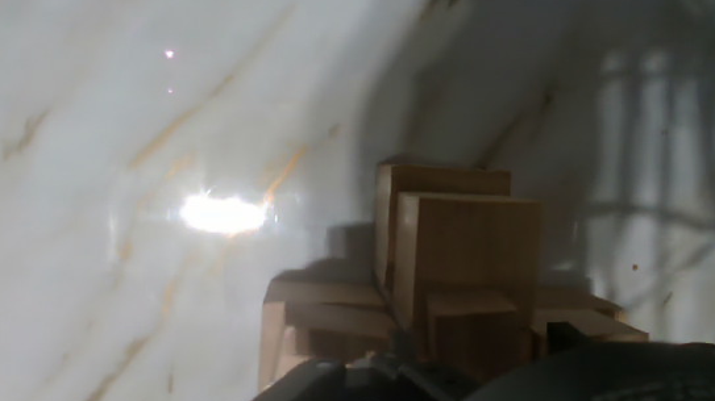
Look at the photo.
- the spot at (x=265, y=132) camera distance (mm): 326
- farther one between the spot at (x=286, y=312) and the spot at (x=391, y=4): spot at (x=391, y=4)
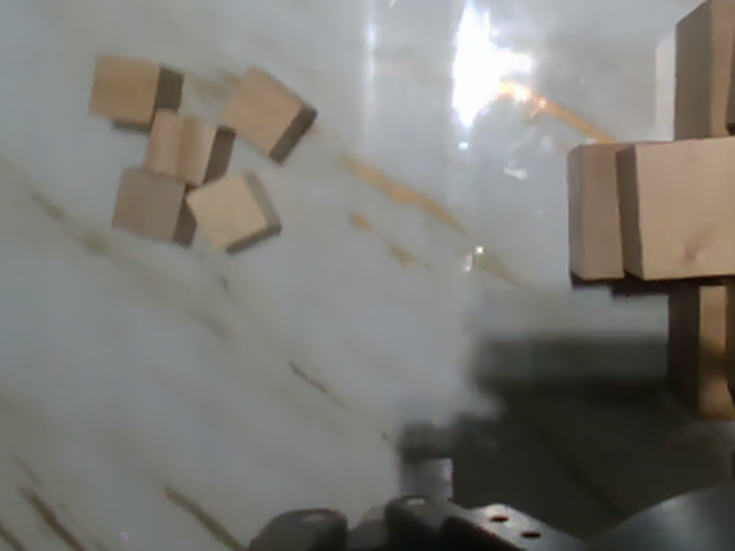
- the spot at (x=366, y=347) camera distance (mm): 434
